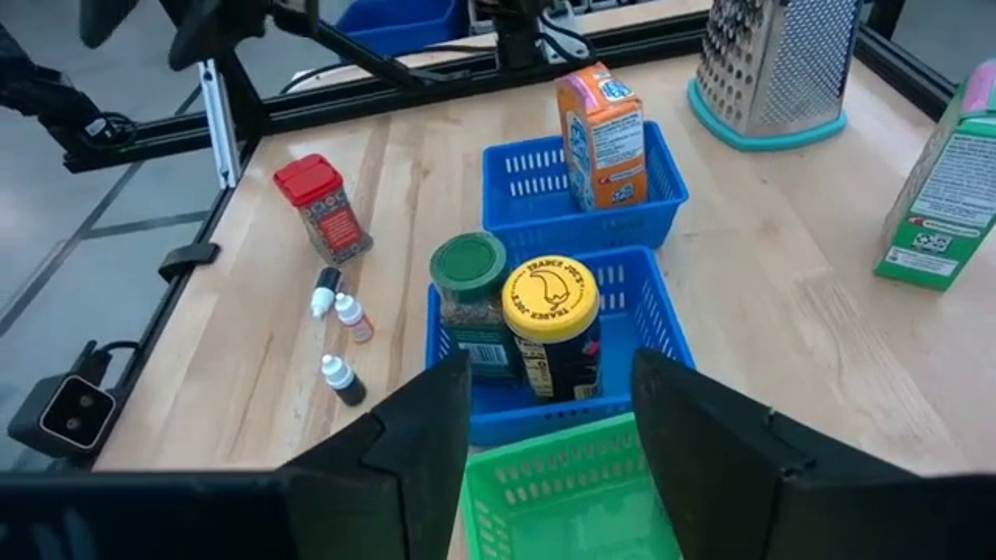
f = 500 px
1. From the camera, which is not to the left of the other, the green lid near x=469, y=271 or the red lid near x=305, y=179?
the green lid
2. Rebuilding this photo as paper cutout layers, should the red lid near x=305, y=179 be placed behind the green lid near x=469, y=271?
yes
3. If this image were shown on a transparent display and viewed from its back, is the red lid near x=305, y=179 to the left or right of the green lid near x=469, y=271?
right
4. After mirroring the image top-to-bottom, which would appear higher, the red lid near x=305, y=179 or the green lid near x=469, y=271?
the green lid
